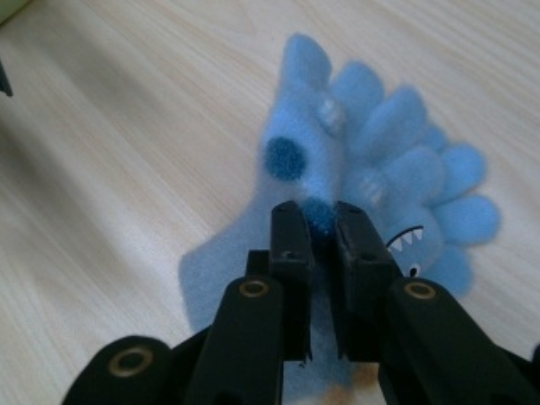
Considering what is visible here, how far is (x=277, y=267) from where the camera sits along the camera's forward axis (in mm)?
73

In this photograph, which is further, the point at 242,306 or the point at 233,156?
the point at 233,156

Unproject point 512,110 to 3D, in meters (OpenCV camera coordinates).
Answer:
(0.111, -0.042, 0.165)

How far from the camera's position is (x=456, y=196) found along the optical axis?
15.3 cm

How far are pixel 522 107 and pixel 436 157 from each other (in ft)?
0.240

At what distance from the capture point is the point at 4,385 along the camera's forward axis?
0.173m

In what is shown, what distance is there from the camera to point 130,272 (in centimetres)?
17.6

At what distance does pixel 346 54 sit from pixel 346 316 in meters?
0.152

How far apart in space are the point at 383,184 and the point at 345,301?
54mm

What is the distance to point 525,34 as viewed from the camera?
172mm

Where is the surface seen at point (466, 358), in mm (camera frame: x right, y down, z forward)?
(28, 22, 51)

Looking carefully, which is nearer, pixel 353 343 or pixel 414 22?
pixel 353 343

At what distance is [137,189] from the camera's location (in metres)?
0.187

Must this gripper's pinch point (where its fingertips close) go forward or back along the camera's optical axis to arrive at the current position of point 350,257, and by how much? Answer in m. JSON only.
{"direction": "back", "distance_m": 0.038}

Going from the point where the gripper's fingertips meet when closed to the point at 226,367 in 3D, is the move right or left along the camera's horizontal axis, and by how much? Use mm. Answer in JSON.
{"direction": "left", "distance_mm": 17}

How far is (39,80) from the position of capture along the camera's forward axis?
216 mm

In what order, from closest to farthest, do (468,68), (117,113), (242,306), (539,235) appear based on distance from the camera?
1. (242,306)
2. (539,235)
3. (468,68)
4. (117,113)

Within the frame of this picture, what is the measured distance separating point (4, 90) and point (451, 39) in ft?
0.657

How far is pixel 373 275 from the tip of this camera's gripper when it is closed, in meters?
0.042

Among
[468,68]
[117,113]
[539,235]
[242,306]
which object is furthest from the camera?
[117,113]

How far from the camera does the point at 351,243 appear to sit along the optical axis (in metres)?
0.079

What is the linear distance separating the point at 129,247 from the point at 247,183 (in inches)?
2.58

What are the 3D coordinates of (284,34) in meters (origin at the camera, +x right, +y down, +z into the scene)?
(0.008, -0.090, 0.196)

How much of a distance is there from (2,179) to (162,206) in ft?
0.318

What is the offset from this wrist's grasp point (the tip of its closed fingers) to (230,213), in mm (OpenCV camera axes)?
(-30, -1, 63)

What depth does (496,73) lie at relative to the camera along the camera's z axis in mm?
170
